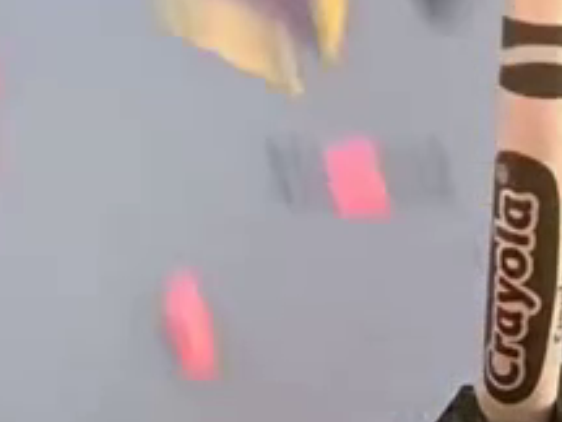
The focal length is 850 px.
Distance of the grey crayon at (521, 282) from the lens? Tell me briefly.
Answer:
Roughly 3.1 inches.
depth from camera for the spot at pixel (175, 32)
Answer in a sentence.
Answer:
The depth is 18.6 inches.
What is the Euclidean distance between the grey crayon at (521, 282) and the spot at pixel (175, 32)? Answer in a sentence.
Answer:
The distance is about 16.4 inches.
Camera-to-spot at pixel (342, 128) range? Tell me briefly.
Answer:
Close to 17.6 inches.
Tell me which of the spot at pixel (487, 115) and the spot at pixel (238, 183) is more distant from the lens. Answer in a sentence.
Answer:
That would be the spot at pixel (487, 115).
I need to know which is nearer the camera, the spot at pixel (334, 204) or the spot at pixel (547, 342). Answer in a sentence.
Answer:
The closer one is the spot at pixel (547, 342).
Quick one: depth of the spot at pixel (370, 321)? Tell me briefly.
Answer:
14.4 inches, roughly.
